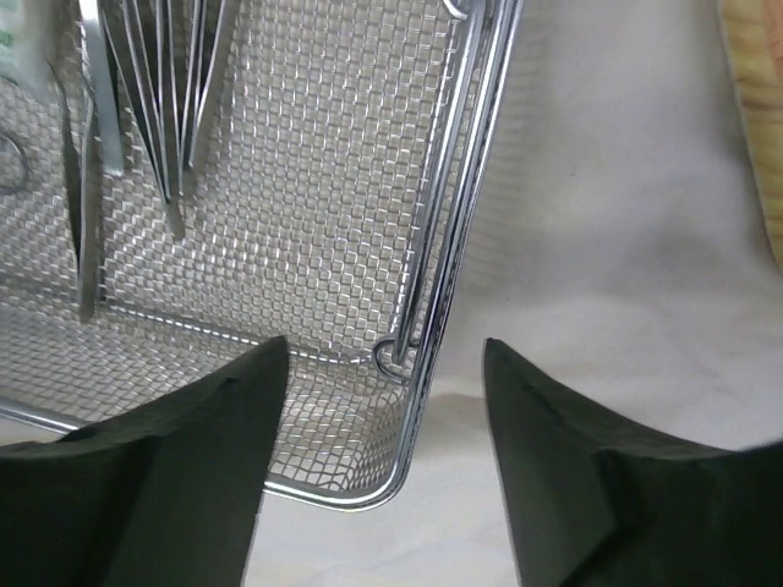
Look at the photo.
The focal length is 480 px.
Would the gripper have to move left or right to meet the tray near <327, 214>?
Left.
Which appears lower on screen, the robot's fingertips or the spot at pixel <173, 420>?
The spot at pixel <173, 420>.
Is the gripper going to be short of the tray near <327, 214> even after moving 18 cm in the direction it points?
No.
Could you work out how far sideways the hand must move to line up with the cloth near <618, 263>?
9.5 cm right.
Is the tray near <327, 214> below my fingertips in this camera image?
No.
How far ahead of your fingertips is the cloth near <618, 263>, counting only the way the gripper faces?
5.5 cm.
